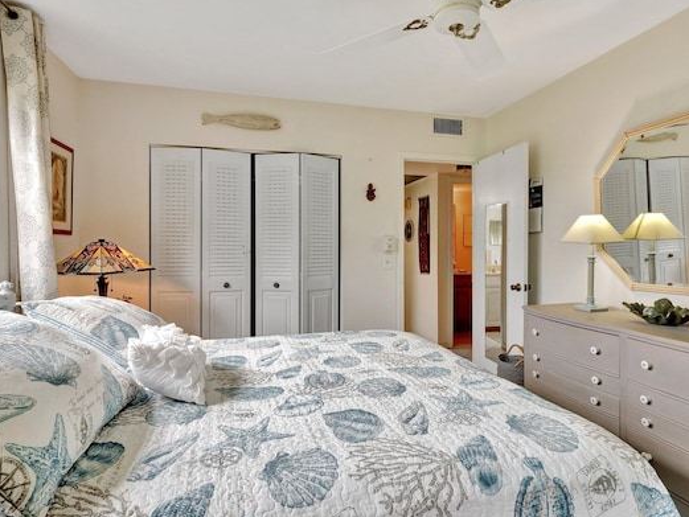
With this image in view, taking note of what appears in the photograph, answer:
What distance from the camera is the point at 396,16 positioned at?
2.09 meters

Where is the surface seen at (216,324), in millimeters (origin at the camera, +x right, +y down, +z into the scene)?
(-1057, 544, 3188)

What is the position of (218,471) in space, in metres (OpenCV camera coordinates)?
(-0.29, 0.49, 0.89)

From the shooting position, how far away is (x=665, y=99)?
2.10 meters

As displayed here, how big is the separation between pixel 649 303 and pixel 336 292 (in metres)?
2.24

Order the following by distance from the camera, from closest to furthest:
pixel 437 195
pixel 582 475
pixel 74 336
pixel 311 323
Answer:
pixel 582 475, pixel 74 336, pixel 311 323, pixel 437 195

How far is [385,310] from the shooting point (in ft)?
11.8

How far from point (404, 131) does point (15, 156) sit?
2.85 m

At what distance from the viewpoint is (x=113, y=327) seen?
1.53 meters

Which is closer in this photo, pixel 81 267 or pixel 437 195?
pixel 81 267

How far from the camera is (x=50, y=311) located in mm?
1484

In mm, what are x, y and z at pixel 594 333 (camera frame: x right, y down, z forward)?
(1256, 376, 1881)

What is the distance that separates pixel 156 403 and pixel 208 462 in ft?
1.49

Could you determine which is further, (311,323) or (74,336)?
(311,323)

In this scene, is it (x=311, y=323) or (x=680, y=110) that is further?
(x=311, y=323)

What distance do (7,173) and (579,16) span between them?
10.6ft

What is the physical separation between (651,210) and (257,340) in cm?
237

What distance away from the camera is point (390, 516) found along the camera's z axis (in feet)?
2.66

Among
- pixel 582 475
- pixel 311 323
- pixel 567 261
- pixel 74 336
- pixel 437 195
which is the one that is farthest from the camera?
pixel 437 195

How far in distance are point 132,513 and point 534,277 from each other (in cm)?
311

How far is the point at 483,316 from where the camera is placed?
357cm

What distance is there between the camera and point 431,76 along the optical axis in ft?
9.20

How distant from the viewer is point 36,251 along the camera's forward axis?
2.12m
